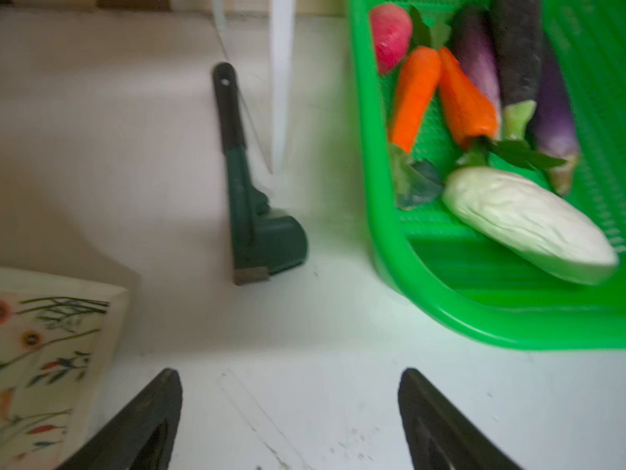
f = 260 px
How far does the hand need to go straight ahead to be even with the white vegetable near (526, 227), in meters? Counting only the direction the gripper points, the white vegetable near (526, 227) is ahead of the jaw tips by 0.110 meters.
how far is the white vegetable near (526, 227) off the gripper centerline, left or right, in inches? The side offset from the fingertips to the white vegetable near (526, 227) works out to 6.9 inches to the right.
